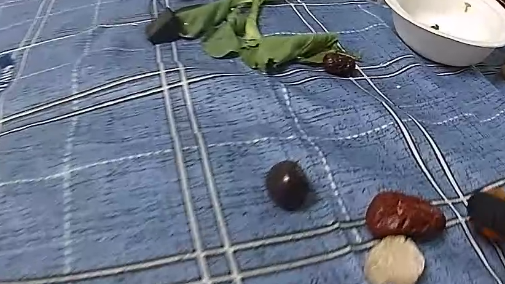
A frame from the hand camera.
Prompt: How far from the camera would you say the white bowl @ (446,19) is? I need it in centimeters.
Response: Approx. 37.5 cm.

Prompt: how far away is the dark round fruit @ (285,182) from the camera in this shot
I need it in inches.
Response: Approx. 7.9 in.

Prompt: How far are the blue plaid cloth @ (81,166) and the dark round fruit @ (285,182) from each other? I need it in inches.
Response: Approx. 5.0 in.

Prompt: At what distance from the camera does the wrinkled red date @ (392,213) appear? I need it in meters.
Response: Approx. 0.188 m.

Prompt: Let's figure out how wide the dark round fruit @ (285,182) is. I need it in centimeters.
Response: Approx. 2.2 cm.

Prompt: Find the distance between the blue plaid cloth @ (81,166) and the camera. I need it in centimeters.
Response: Approx. 21.4 cm.

